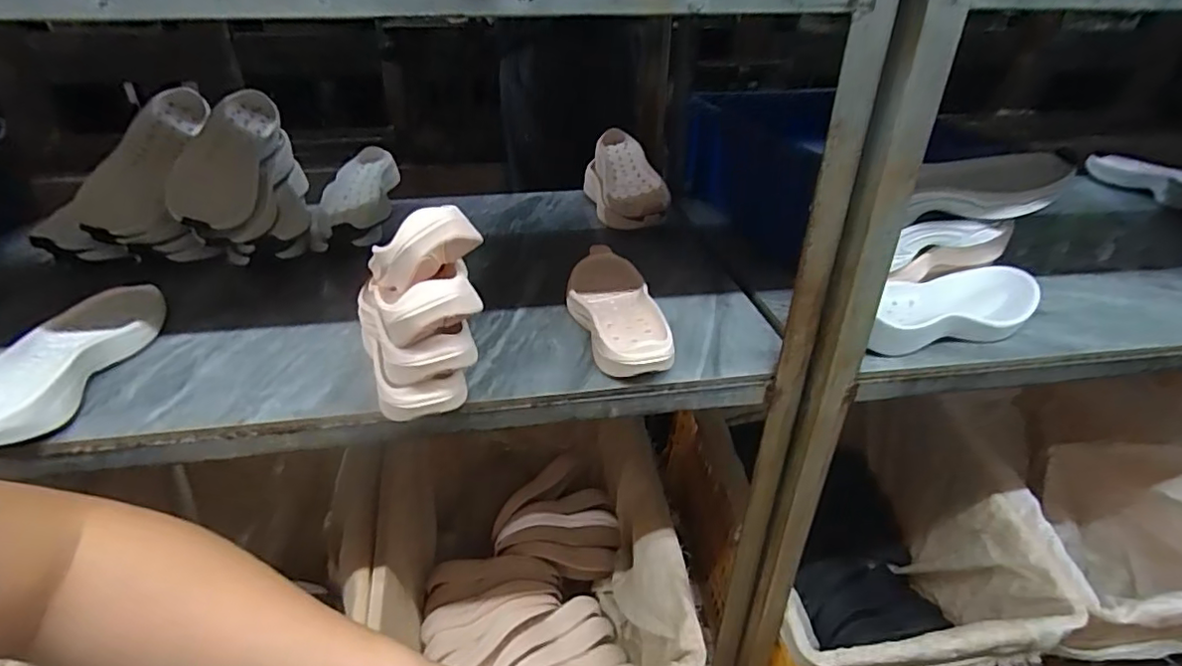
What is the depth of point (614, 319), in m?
0.705
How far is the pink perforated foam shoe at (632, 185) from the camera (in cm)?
105.9
